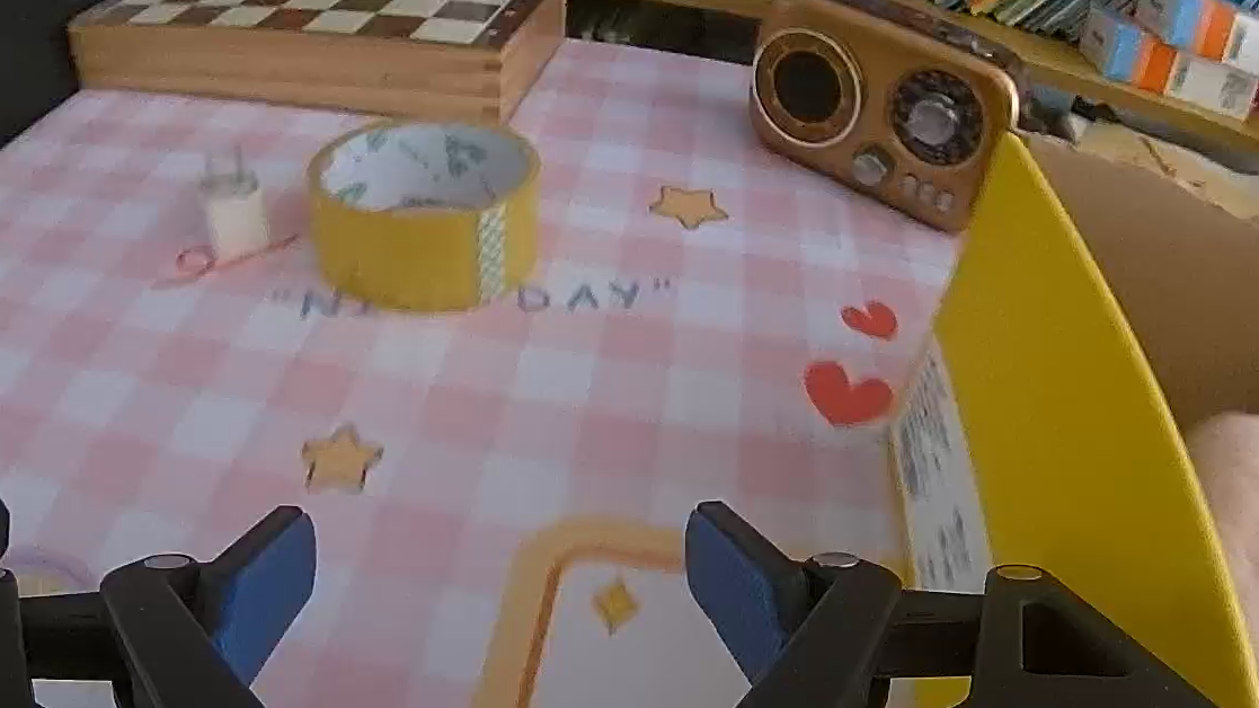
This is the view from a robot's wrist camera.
Width across the yellow tape roll at (425, 215), please. 8.5 cm.
Compare the depth of the brown retro radio at (885, 131) and the wooden chessboard box at (321, 24); which is closer to the camera? The brown retro radio.
Could you figure out which of the pink checked worktop at (73, 351) and the open yellow box at (1076, 442) is farther away? The pink checked worktop.
From this vantage point, how far off is the yellow tape roll at (425, 215)? 29.0 cm.
